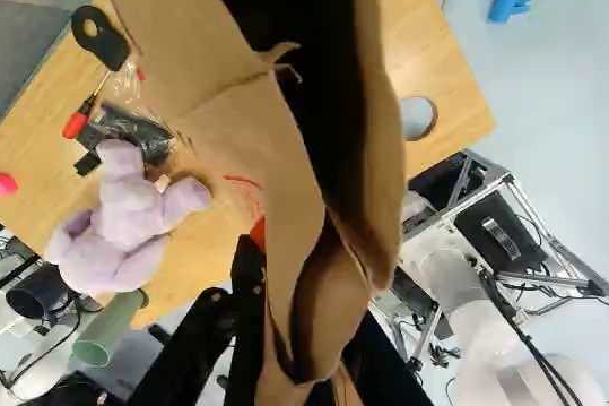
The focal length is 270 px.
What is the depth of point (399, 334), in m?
0.910
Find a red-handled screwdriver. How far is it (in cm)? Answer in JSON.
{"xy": [78, 120], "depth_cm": 52.4}
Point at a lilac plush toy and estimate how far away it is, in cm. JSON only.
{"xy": [107, 249], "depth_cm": 50.7}
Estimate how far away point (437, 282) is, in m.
0.701
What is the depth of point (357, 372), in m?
0.103
